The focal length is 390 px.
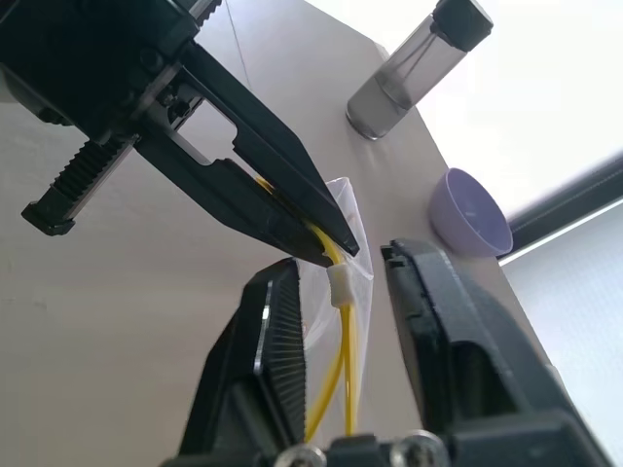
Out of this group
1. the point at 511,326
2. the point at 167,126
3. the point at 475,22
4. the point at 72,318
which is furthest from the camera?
the point at 475,22

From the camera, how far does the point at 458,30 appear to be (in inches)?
17.60

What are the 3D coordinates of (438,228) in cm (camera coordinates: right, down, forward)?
(17.5, -0.8, 51.1)

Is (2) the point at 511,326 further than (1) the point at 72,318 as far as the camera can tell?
No

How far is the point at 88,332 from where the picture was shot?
0.635 ft

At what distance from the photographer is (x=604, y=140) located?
27.80 inches

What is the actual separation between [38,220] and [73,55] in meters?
0.065

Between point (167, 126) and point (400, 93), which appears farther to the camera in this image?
point (400, 93)

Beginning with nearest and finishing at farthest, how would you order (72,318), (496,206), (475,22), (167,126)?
(167,126)
(72,318)
(475,22)
(496,206)

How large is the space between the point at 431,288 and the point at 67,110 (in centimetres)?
9.8

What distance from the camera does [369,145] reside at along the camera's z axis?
528 millimetres

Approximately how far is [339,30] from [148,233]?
59.6cm

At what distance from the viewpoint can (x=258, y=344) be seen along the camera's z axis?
68 mm

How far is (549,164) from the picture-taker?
0.777 metres

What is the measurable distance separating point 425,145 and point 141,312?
0.606 m

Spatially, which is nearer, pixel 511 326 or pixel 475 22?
pixel 511 326

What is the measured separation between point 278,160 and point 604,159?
0.821 m

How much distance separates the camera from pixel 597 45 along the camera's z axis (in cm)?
67.4

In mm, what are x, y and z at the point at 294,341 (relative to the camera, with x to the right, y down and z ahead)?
(-3, 23, 82)

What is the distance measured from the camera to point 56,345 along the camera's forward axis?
0.596ft

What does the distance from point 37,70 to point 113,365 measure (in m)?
0.152

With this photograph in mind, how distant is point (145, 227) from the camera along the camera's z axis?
24.2 centimetres

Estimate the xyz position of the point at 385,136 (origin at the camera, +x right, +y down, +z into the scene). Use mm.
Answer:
(120, -148, 583)
